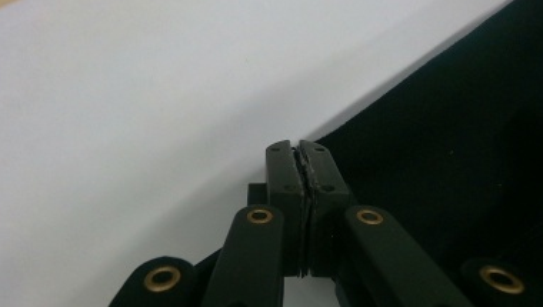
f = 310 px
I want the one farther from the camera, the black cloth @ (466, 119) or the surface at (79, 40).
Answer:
I'd go with the surface at (79, 40).
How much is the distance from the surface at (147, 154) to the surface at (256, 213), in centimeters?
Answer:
About 11.4 centimeters.
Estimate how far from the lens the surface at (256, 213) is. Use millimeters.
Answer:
That's 76 millimeters.
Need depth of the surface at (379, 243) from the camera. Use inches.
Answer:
I'd say 2.6 inches.
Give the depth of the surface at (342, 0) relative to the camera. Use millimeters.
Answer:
The camera is 221 millimeters from the surface at (342, 0).
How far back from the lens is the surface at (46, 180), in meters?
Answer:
0.163 meters from the camera.
